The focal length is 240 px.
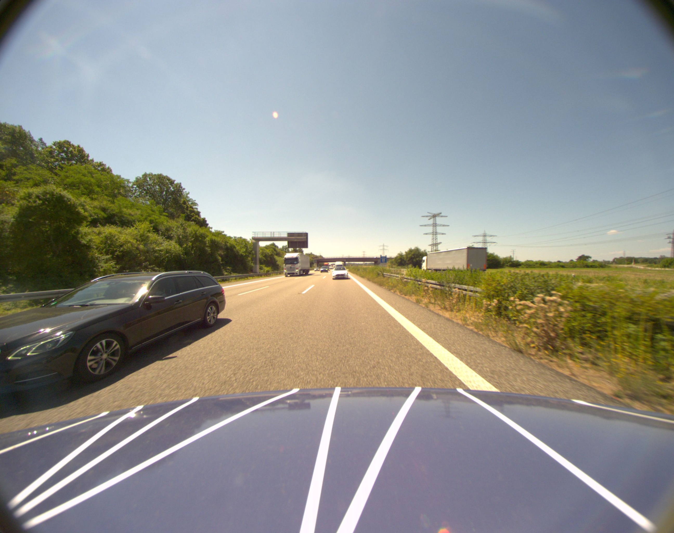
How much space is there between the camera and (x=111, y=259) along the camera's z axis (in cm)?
1883

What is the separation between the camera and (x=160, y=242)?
84.0ft

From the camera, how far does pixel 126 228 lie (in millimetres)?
26236

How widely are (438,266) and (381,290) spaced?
27289mm

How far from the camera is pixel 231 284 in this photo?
2407 centimetres

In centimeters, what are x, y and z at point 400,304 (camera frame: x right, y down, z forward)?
(254, 144, 967)

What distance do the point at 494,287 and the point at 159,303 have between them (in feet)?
27.4

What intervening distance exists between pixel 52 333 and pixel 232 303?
8.01 m

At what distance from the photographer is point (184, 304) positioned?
17.1 ft

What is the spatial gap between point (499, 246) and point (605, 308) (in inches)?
1116

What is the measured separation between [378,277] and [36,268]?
25039mm

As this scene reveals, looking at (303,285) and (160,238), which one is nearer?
(303,285)

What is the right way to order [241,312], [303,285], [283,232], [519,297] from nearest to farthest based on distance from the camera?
[519,297] → [241,312] → [303,285] → [283,232]

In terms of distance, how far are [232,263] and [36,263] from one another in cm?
2471

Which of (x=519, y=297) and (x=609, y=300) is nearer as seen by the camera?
(x=609, y=300)

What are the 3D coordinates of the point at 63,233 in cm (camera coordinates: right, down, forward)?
(-1733, -223, 1491)

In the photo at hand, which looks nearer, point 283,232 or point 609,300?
point 609,300

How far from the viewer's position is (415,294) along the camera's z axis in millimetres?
11095

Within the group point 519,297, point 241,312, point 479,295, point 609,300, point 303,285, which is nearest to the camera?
point 609,300

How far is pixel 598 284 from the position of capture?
72.4ft

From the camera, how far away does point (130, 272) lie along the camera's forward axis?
1953 cm

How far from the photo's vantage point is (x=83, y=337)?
3.16 metres

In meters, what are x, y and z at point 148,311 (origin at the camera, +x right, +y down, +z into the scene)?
(-3.49, 0.78, 4.34)
